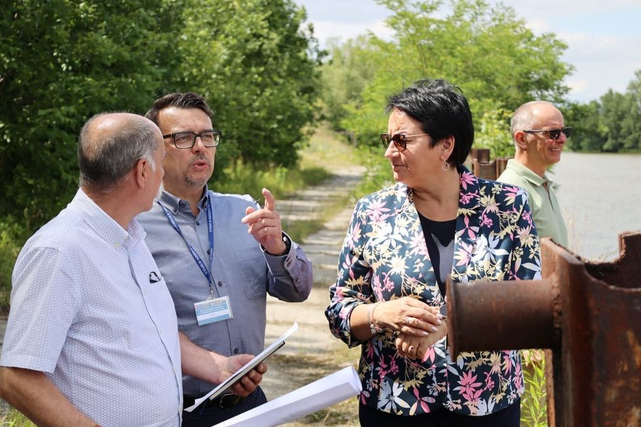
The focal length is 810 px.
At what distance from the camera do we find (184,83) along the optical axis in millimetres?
14249

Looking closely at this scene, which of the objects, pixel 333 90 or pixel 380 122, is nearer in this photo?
pixel 380 122

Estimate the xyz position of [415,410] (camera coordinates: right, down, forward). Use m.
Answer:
(0.31, 0.65, 2.69)

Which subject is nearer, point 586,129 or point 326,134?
point 586,129

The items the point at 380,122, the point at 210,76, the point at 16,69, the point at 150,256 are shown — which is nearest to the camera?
the point at 150,256

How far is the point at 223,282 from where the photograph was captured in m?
2.98

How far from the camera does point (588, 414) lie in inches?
33.7

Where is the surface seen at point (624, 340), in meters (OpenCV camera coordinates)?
(0.31, 0.13, 0.84)

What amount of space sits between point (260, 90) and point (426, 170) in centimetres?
2101

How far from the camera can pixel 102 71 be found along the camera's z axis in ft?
32.9

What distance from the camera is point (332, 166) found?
1836 inches

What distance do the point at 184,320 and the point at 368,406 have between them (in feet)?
2.37

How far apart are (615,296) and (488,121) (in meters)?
10.7

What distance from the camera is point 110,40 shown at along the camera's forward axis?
9703 mm

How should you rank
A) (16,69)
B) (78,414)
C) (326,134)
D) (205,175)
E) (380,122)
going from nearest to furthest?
(78,414) → (205,175) → (16,69) → (380,122) → (326,134)

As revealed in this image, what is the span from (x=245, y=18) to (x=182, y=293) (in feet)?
61.3

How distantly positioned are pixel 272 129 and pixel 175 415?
2187 cm

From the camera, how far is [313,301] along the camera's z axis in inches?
406

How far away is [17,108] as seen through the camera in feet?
30.6

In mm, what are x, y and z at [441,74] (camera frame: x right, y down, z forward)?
(2002, -2296, 13572)

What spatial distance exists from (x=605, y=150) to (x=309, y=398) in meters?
17.3

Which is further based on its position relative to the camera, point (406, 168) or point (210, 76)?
point (210, 76)

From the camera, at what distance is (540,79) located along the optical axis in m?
13.5
